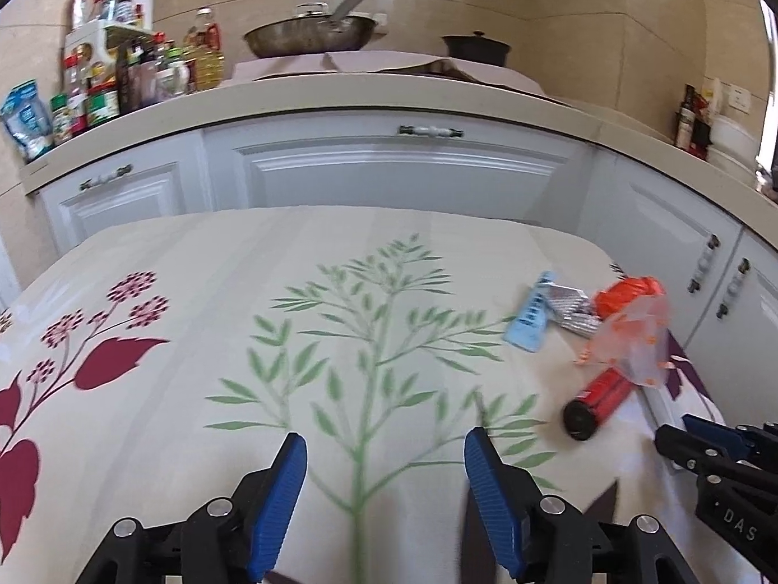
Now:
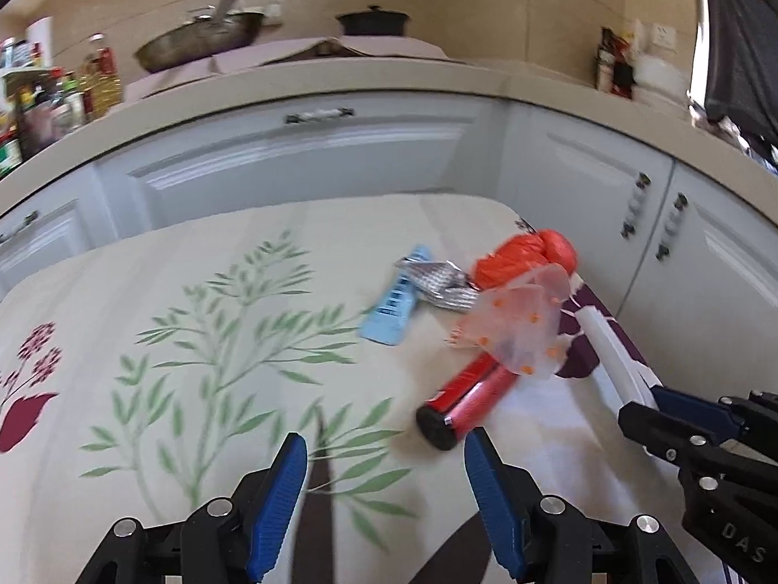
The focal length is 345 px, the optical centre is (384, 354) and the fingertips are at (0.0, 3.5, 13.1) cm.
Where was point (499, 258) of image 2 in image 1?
[617, 295]
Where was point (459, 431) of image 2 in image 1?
[598, 424]
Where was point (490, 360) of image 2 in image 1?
[616, 373]
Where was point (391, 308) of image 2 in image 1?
[530, 320]
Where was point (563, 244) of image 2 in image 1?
[660, 290]
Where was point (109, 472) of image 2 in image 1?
[247, 426]
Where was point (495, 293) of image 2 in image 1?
[617, 322]
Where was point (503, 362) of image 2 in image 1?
[627, 376]
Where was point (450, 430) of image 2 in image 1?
[594, 422]
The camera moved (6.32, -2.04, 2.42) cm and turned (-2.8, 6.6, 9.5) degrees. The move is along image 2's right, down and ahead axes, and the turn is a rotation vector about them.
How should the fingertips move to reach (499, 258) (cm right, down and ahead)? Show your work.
Same point in image 1: (617, 295)
Lens distortion: too large to triangulate
Depth ≈ 18.7 cm
Right of the camera ≈ 6.7 cm
Down from the camera ≈ -5.5 cm
Offset = (right, down, depth) - fingertips = (6.7, -5.5, 18.7) - (0.0, 3.5, 13.1) = (6.7, -9.0, 5.6) cm
Would the fingertips close on that exact spot? no
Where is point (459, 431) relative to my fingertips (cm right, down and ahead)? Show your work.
Same point in image 1: (598, 424)
Lens distortion: too large to triangulate
Depth ≈ 13.6 cm
Right of the camera = (x - centre x) * depth / focal length = (459 - 384) * 13.6 / 345 = 3.0 cm
Down from the camera = (y - centre y) * depth / focal length = (431 - 354) * 13.6 / 345 = 3.0 cm
Offset = (right, down, depth) - fingertips = (3.0, 3.0, 13.6) - (0.0, 3.5, 13.1) = (3.0, -0.5, 0.5) cm
Would the fingertips close on that exact spot? maybe
